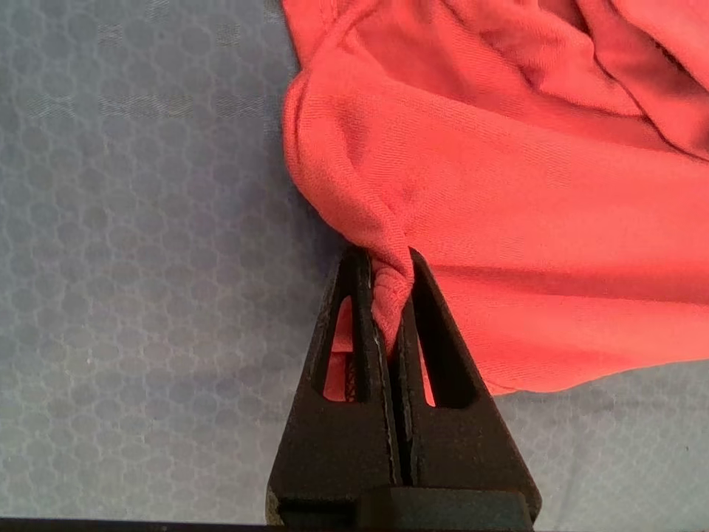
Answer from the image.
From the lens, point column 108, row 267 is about 131 mm away.
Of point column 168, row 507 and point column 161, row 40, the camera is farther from point column 168, row 507.
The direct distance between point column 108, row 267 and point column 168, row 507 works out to 79 mm.
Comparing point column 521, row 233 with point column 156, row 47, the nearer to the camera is point column 156, row 47.
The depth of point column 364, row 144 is 129 mm.
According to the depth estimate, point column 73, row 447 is 137 mm from the camera.
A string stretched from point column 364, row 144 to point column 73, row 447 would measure 121 mm.
